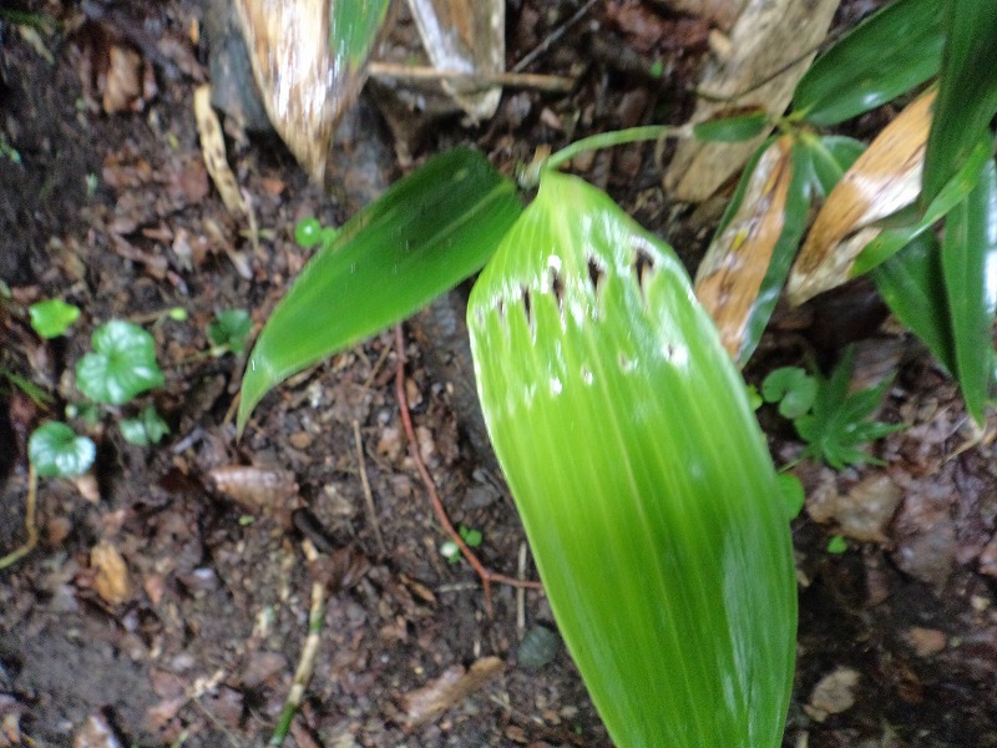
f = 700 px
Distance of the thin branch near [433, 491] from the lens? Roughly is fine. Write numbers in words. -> Forty-one centimetres
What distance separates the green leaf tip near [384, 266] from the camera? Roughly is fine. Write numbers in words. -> Twenty-six centimetres
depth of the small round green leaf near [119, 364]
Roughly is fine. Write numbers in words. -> Thirty-eight centimetres
